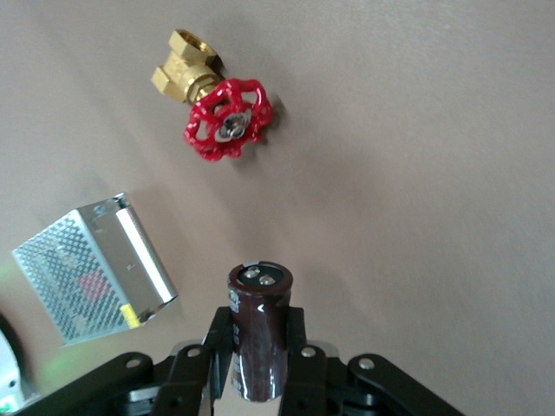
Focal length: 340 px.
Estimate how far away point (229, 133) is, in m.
0.180
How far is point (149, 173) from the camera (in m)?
0.253
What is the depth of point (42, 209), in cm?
32.0
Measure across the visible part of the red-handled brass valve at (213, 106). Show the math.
Real size ≈ 7.4 cm
Endpoints: (159, 66), (259, 141)
Apparent size = √((259 − 159)² + (141 − 66)²) = 125 px
